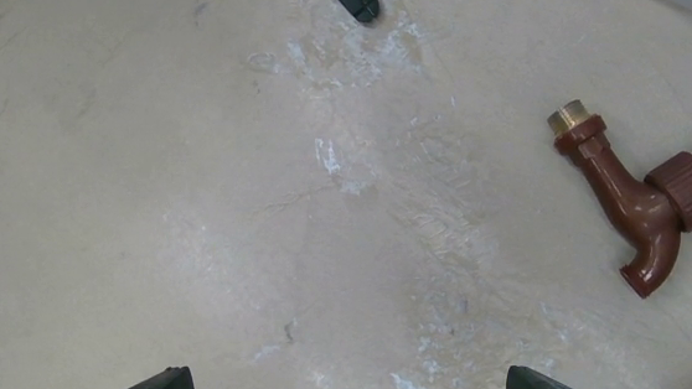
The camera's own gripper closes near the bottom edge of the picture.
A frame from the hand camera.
| fingers to the brown tap fitting forward along the gripper's axis (cm) | 12.5 |
| left or right from the fingertips to the brown tap fitting | right |
